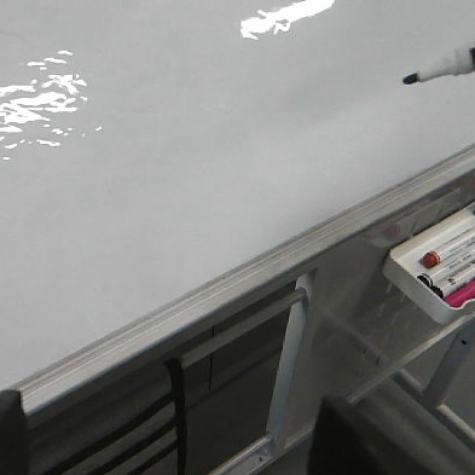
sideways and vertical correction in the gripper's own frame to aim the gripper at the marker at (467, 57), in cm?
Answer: right: 13.9 centimetres; up: 6.5 centimetres
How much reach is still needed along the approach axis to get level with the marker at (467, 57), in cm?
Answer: approx. 19.4 centimetres
